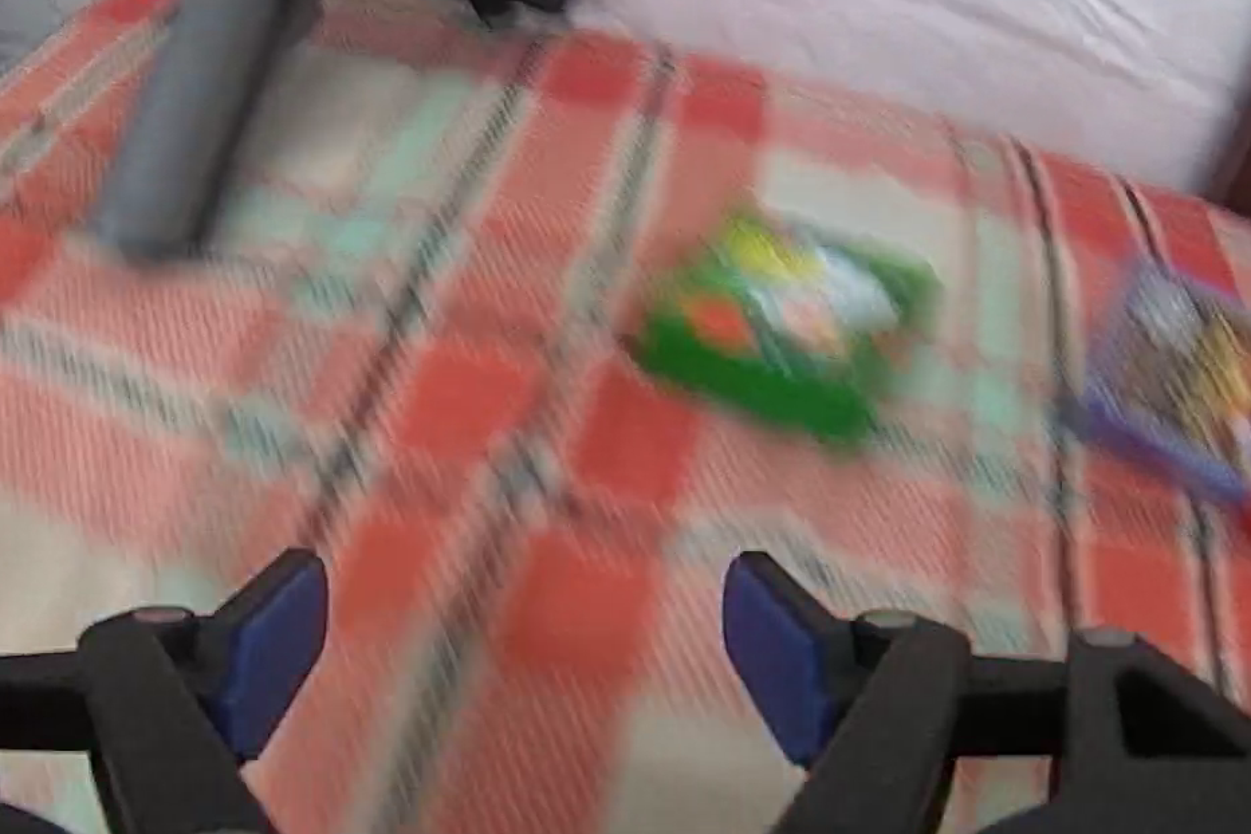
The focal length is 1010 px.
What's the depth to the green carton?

The green carton sits about 9 in away.

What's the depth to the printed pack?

The printed pack sits about 9 in away.

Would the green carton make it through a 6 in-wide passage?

Yes

